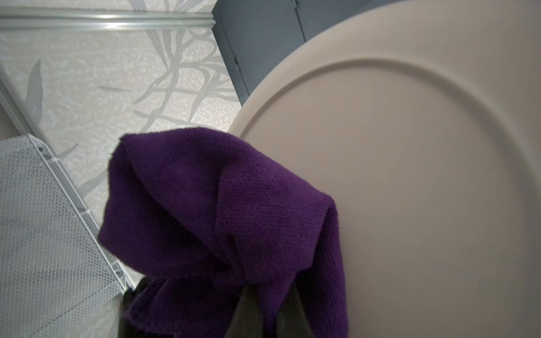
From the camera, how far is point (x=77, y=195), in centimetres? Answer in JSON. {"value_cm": 44.2}
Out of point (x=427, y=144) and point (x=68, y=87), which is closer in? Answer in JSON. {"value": "point (x=427, y=144)"}
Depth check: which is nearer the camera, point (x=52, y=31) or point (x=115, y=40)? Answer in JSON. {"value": "point (x=52, y=31)"}
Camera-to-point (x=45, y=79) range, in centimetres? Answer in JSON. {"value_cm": 44.3}
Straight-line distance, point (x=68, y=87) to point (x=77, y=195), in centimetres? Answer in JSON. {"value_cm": 25.1}
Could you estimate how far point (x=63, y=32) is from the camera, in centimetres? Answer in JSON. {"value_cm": 46.2}
